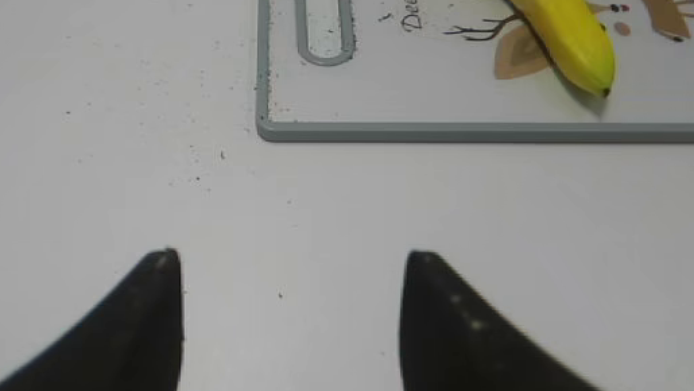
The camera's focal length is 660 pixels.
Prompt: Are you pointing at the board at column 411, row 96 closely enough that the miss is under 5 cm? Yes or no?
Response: no

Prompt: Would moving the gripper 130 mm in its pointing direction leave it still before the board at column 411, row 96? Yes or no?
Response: yes

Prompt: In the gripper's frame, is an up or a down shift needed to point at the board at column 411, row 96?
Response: down

